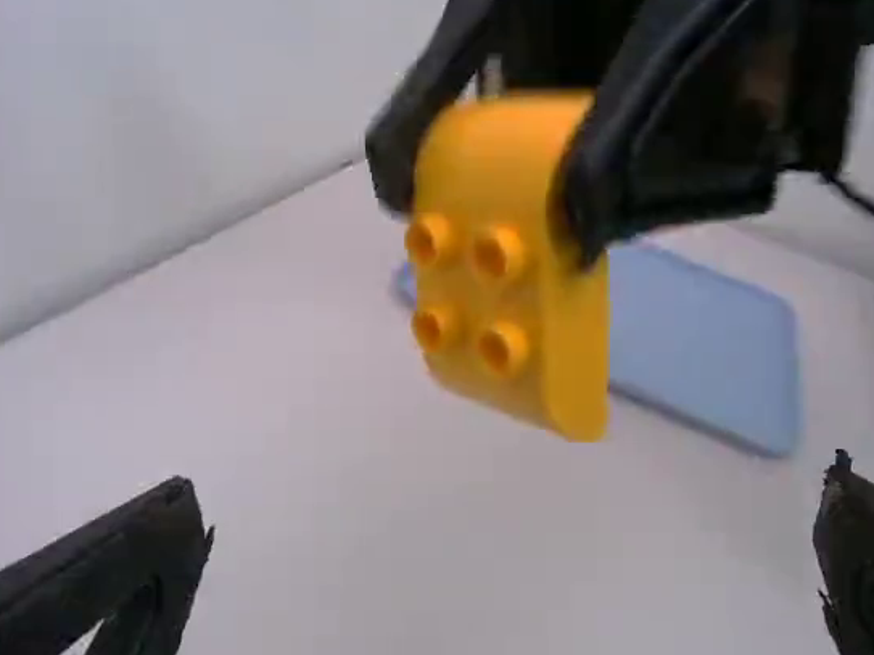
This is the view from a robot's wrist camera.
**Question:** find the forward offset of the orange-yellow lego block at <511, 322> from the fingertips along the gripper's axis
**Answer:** The orange-yellow lego block at <511, 322>: 2.0 centimeters.

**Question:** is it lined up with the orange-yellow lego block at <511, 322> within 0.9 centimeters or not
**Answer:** No.

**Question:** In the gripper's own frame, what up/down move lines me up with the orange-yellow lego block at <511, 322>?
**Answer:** It's 2.1 centimeters up.

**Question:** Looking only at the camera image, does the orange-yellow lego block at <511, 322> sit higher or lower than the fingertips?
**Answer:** The orange-yellow lego block at <511, 322> is higher in the camera image.

